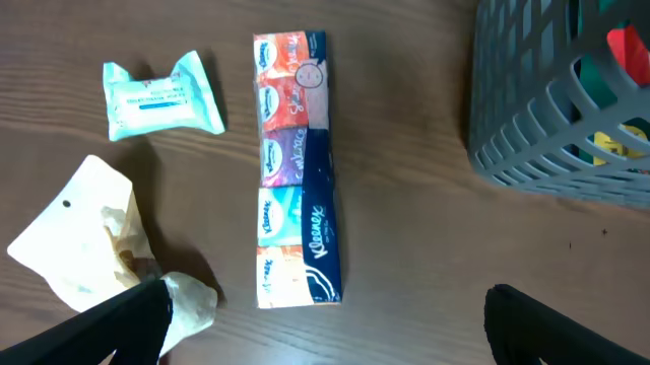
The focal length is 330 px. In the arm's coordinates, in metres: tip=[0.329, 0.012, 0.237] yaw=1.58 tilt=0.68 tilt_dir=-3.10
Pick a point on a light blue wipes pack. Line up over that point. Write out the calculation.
Light blue wipes pack: at (164, 97)
Where the gripper would land: (330, 271)
Error right in the picture ≈ -0.169 m
Error up in the picture ≈ 0.168 m
Picture right, in the arm's axes = (cos(yaw), sin(yaw)) = (cos(1.58), sin(1.58)) = (-0.009, 1.000)
Picture up, in the arm's axes = (-sin(yaw), cos(yaw)) = (-1.000, -0.009)
Move = error right × picture right + error up × picture up = -0.169 × (-0.009, 1.000) + 0.168 × (-1.000, -0.009) = (-0.166, -0.171) m
Target = tip + move = (0.329, 0.012) + (-0.166, -0.171) = (0.163, -0.159) m
Length of the move = √((-0.166)² + (-0.171)²) = 0.238 m
Already lined up (within 0.02 m)? 0.238 ≥ 0.02, so no
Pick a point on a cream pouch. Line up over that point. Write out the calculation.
Cream pouch: at (86, 228)
Where the gripper would land: (330, 271)
Error right in the picture ≈ -0.249 m
Error up in the picture ≈ 0.037 m
Picture right, in the arm's axes = (cos(yaw), sin(yaw)) = (cos(1.58), sin(1.58)) = (-0.009, 1.000)
Picture up, in the arm's axes = (-sin(yaw), cos(yaw)) = (-1.000, -0.009)
Move = error right × picture right + error up × picture up = -0.249 × (-0.009, 1.000) + 0.037 × (-1.000, -0.009) = (-0.035, -0.249) m
Target = tip + move = (0.329, 0.012) + (-0.035, -0.249) = (0.294, -0.237) m
Length of the move = √((-0.035)² + (-0.249)²) = 0.251 m
Already lined up (within 0.02 m)? 0.251 ≥ 0.02, so no
